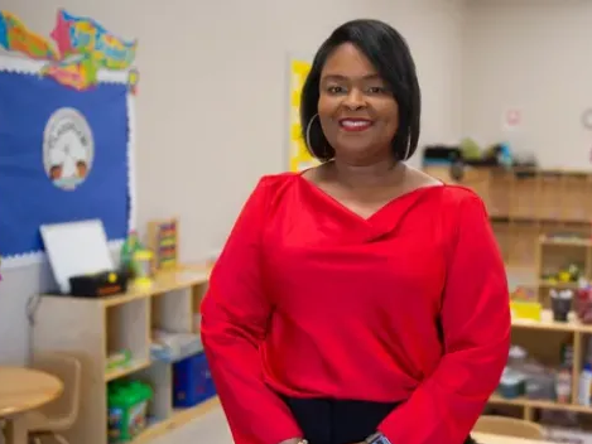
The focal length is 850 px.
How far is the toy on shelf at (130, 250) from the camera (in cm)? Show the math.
Edge pixels: (137, 232), (124, 271)
Physical size ≈ 19.8 cm
Size in the image = √((137 - 124)² + (271 - 232)²) = 41 px
Depth = focal length × physical size / size in the image = 850 × 19.8 / 41 = 410.5 cm
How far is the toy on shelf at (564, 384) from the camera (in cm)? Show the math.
Edge pixels: (563, 369), (563, 403)
Physical size ≈ 14.2 cm
Size in the image = 403 - 369 = 34 px
Depth = focal length × physical size / size in the image = 850 × 14.2 / 34 = 355.0 cm
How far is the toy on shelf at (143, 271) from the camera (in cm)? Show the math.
Edge pixels: (142, 249), (142, 288)
Physical size ≈ 18.8 cm
Size in the image = 288 - 249 = 39 px
Depth = focal length × physical size / size in the image = 850 × 18.8 / 39 = 409.7 cm
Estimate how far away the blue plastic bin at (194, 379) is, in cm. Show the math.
Edge pixels: (194, 354), (194, 405)
Physical size ≈ 25.9 cm
Size in the image = 405 - 354 = 51 px
Depth = focal length × physical size / size in the image = 850 × 25.9 / 51 = 431.7 cm
